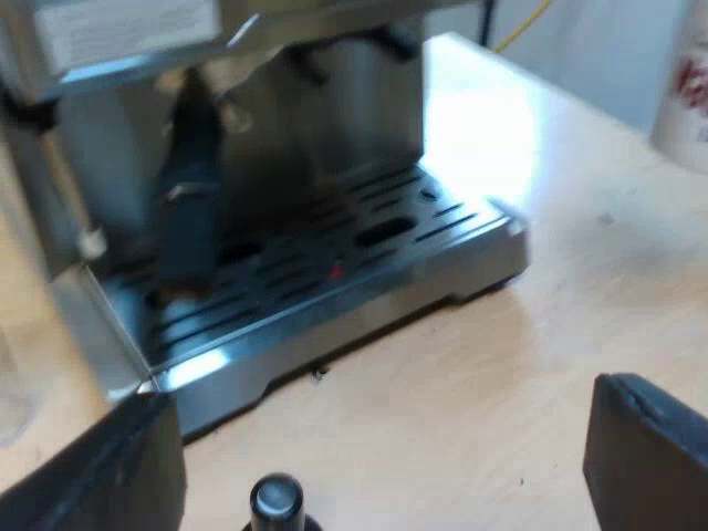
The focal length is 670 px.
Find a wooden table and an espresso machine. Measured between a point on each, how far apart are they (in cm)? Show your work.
Wooden table: pixel (531, 365), depth ≈ 46.8 cm
Espresso machine: pixel (332, 100), depth ≈ 48.4 cm
Gap across the image ≈ 23.5 cm
Depth gap = 48.4 - 46.8 = 1.6 cm
Total distance = √(gap across the image² + depth gap²) = √(23.5² + 1.6²) = 23.6 cm
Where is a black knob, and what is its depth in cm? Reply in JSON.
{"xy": [277, 500], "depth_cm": 30.8}
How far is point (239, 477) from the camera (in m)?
0.39
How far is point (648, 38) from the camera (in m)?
1.35
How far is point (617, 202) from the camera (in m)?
0.62
